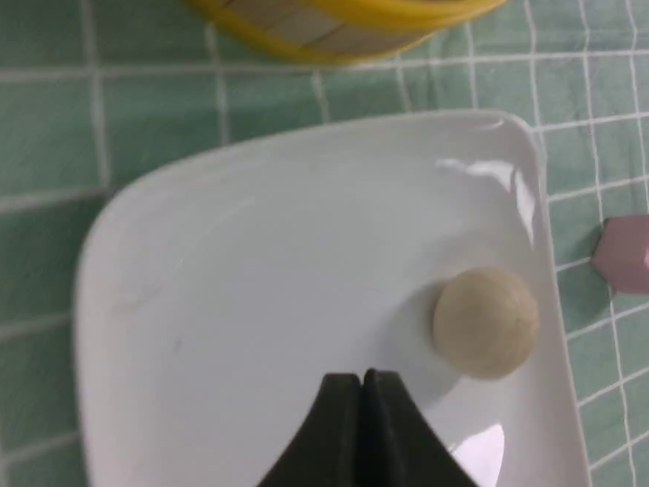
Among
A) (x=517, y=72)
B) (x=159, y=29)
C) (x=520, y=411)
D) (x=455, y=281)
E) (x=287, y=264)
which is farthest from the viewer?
(x=517, y=72)

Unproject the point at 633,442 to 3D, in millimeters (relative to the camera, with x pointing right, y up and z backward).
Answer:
(192, -123, -413)

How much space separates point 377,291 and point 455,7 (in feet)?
0.409

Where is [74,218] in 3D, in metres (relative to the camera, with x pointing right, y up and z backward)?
(-0.089, 0.009, -0.240)

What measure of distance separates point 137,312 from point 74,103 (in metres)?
0.078

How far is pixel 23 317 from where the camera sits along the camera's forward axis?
23.1 cm

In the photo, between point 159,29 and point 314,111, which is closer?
point 159,29

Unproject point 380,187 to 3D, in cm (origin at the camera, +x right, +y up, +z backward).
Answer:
(2.6, 2.6, -30.7)

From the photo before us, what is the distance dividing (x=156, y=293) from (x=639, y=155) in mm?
340

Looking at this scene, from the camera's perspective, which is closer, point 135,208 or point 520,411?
point 135,208

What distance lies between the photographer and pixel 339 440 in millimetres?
90

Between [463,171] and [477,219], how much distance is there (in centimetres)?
2.7

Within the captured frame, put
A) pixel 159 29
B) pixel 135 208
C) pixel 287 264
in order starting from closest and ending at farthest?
pixel 135 208
pixel 159 29
pixel 287 264

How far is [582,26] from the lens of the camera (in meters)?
0.414

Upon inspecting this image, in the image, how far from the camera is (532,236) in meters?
0.348

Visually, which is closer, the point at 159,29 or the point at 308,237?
the point at 159,29

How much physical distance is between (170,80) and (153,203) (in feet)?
0.173

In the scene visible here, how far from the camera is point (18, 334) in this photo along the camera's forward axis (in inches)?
9.04

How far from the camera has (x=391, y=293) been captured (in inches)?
12.14

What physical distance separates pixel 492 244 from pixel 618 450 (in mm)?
168

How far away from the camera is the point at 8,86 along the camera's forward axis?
0.751ft

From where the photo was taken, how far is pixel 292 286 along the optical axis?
0.280 m

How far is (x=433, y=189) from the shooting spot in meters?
0.327
